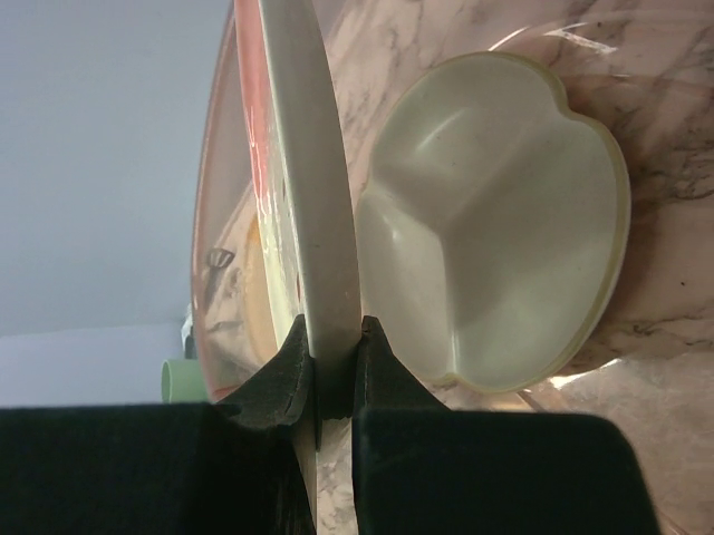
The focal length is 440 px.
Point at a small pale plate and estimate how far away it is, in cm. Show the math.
Position in the image: (476, 309)
Opposite edges: (450, 377), (536, 64)
Span in pixels = sqrt((536 - 450)**2 + (377 - 64)**2) = 325 px
True span ~ 18.6 cm
Distance from the camera = focal length * true span / span in pixels = 440 * 18.6 / 325 = 25.2 cm
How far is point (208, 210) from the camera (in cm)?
32.5
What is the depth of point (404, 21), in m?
0.37
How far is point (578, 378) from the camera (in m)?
0.25
